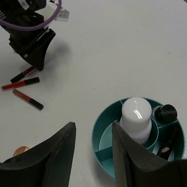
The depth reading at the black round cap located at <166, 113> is 29.1 centimeters.
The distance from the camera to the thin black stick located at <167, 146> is 30.7 centimeters.
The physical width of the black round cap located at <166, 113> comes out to 3.4 centimeters.
